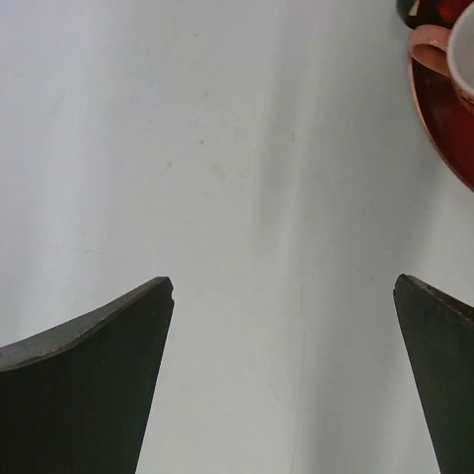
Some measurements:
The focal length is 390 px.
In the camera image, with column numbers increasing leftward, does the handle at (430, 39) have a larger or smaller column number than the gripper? smaller
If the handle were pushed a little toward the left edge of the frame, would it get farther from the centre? no
